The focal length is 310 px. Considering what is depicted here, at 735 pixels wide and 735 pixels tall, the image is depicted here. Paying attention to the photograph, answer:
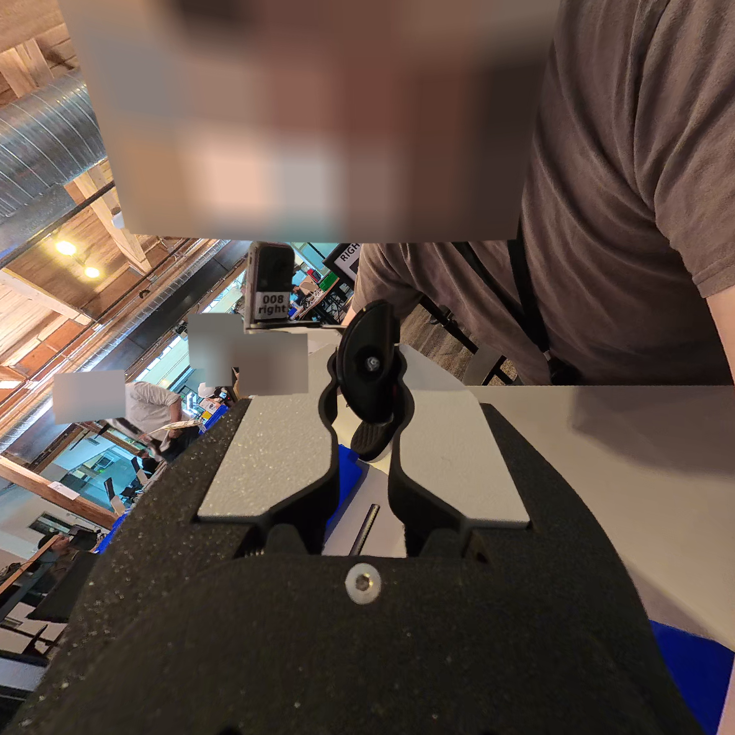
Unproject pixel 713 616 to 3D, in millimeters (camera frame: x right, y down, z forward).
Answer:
(212, 153, 189)

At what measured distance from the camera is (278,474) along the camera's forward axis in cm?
7.1

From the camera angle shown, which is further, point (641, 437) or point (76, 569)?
point (76, 569)

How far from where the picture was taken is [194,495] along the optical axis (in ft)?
0.216

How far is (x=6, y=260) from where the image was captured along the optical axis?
98.00 inches

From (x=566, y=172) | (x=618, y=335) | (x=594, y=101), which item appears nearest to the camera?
(x=594, y=101)

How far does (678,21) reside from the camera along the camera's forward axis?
0.551ft

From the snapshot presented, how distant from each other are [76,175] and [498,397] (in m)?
2.978

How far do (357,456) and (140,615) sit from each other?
0.569 m

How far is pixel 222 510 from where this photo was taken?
63 mm

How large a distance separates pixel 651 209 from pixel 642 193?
0.015 m

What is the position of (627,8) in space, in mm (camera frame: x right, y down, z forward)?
(157, -217, 186)

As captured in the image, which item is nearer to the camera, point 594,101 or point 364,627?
point 364,627

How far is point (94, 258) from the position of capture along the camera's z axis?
173.85 inches

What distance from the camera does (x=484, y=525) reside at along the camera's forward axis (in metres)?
0.062

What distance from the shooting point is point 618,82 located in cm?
19.8

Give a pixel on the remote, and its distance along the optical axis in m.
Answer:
[369,366], 0.103 m

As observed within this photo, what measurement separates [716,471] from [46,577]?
3.474 metres
